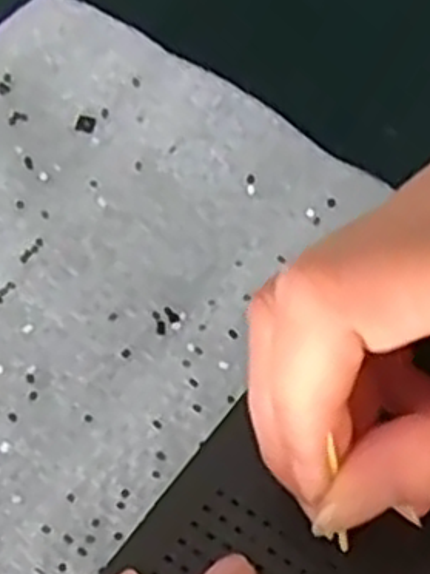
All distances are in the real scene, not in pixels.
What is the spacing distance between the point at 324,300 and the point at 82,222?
12.5 centimetres

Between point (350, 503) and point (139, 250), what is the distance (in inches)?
4.41

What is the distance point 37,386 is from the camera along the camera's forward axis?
0.258 m

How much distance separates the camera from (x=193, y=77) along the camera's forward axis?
30.9 cm

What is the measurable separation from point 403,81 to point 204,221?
0.141 m

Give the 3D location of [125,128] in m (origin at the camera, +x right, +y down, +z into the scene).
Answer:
(-0.026, -0.047, 0.306)

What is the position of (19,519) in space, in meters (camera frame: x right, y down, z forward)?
(-0.048, 0.057, 0.239)

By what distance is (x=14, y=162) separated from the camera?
0.984 ft

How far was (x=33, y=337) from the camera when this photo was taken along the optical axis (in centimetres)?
26.6

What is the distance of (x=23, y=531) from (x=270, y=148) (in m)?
0.132

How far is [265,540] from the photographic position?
8.97 inches

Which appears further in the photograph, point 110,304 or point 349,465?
point 110,304

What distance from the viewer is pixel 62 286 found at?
0.899 feet

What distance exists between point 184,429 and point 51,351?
0.043 m

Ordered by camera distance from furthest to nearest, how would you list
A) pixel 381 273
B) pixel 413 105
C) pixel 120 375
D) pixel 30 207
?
pixel 413 105 > pixel 30 207 > pixel 120 375 > pixel 381 273

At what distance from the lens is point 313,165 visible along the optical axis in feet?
0.957

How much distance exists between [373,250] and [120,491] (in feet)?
0.327

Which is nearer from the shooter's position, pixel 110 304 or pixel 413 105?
pixel 110 304

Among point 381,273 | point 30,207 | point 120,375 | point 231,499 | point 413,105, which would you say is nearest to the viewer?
point 381,273

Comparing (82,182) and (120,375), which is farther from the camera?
(82,182)

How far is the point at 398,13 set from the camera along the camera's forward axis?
0.377m

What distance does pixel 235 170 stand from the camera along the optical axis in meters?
0.292

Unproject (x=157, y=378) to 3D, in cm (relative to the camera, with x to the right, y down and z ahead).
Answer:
(-1.5, 2.4, 25.7)
